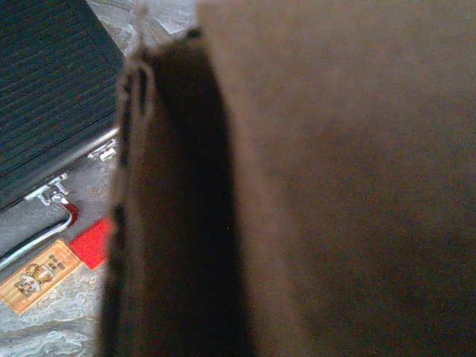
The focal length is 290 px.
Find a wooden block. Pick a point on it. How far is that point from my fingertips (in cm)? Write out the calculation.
Where the fingertips would meet: pixel (245, 288), depth ≈ 9.3 cm
Wooden block: pixel (53, 264), depth ≈ 23.9 cm
Forward = object depth - fingertip depth = 23.9 - 9.3 = 14.6 cm
Right of the fingertips ≈ -15.7 cm
Down from the fingertips ≈ 3.6 cm
Total distance = sqrt(forward^2 + right^2 + down^2) = sqrt(14.6^2 + (-15.7)^2 + 3.6^2) = 21.7 cm
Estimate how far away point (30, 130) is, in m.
0.189
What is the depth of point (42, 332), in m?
0.249
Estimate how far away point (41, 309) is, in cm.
24.9
